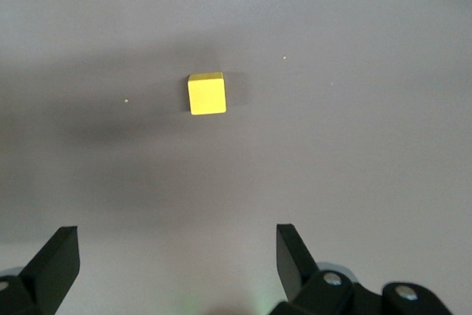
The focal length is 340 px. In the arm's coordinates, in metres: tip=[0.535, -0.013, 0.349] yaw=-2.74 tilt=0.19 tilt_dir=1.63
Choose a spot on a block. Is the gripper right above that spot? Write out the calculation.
Block: pixel (206, 93)
Where the gripper would land: (203, 87)
Error right in the image ~ 0.004 m
Error up in the image ~ -0.008 m
Image right, in the arm's axes = (cos(yaw), sin(yaw)) = (cos(-2.74), sin(-2.74)) = (-0.920, -0.391)
Image up, in the arm's axes = (-sin(yaw), cos(yaw)) = (0.391, -0.920)
Move = error right * image right + error up * image up = 0.004 * (-0.920, -0.391) + (-0.008) * (0.391, -0.920) = (-0.007, 0.006) m
Target = tip + move = (0.535, -0.013) + (-0.007, 0.006) = (0.528, -0.007) m
Length of the move = sqrt((-0.007)**2 + 0.006**2) = 0.009 m
Lined up (within 0.02 m)? 0.009 < 0.02, so yes
